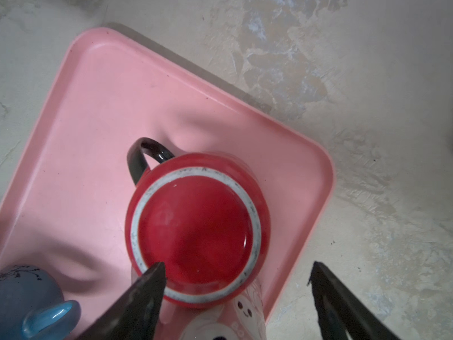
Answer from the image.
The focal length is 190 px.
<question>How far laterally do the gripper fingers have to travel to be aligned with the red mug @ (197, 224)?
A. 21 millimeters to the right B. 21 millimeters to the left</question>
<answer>B</answer>
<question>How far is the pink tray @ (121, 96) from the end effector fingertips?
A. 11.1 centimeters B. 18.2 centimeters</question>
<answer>B</answer>
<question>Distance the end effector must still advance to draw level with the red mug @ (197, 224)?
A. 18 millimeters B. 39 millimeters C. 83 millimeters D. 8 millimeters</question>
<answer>A</answer>
